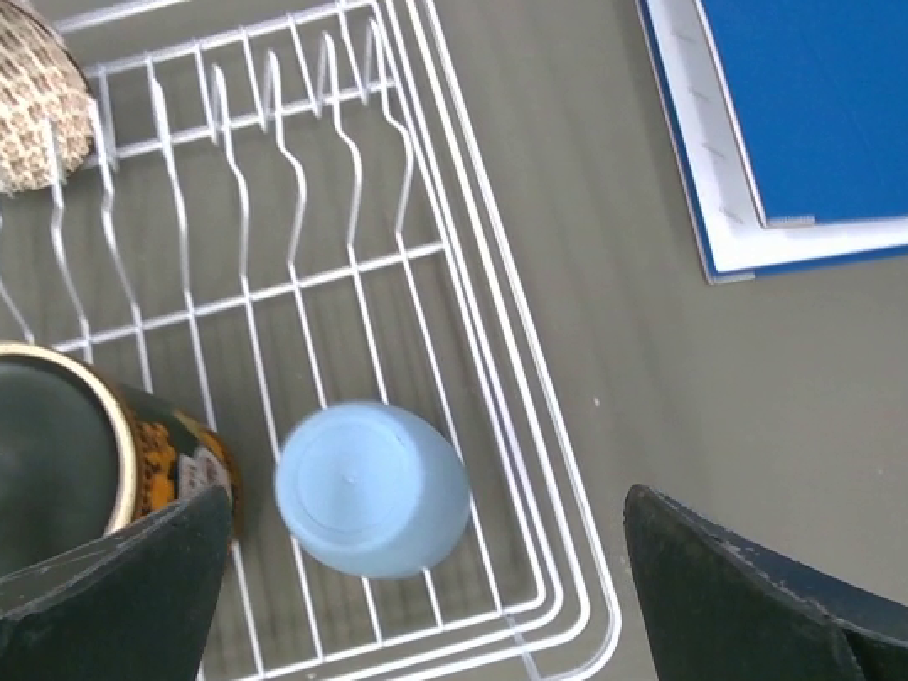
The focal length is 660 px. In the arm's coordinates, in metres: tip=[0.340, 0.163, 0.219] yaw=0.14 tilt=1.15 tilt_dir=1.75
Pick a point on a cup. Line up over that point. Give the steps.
Cup: at (371, 489)
Going straight down, the gripper lands at: (454, 544)
Offset right in the image ≈ -0.025 m
Offset up in the image ≈ 0.014 m
Image right, in the arm's axes = (cos(yaw), sin(yaw)) = (cos(0.14), sin(0.14)) = (0.990, 0.140)
Image up, in the arm's axes = (-sin(yaw), cos(yaw)) = (-0.140, 0.990)
Move = offset right · image right + offset up · image up = -0.025 · (0.990, 0.140) + 0.014 · (-0.140, 0.990) = (-0.027, 0.010) m
Target = tip + move = (0.340, 0.163) + (-0.027, 0.010) = (0.313, 0.173) m
Distance to move = √((-0.027)² + 0.010²) = 0.029 m
Lined up to begin with (within 0.02 m)? 0.029 ≥ 0.02, so no
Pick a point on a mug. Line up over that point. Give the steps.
Mug: at (5, 472)
Going straight down, the gripper lands at: (454, 544)
Offset right in the image ≈ -0.153 m
Offset up in the image ≈ 0.020 m
Image right, in the arm's axes = (cos(yaw), sin(yaw)) = (cos(0.14), sin(0.14)) = (0.990, 0.140)
Image up, in the arm's axes = (-sin(yaw), cos(yaw)) = (-0.140, 0.990)
Move = offset right · image right + offset up · image up = -0.153 · (0.990, 0.140) + 0.020 · (-0.140, 0.990) = (-0.154, -0.002) m
Target = tip + move = (0.340, 0.163) + (-0.154, -0.002) = (0.186, 0.161) m
Distance to move = √((-0.154)² + (-0.002)²) = 0.154 m
Lined up to begin with (within 0.02 m)? 0.154 ≥ 0.02, so no
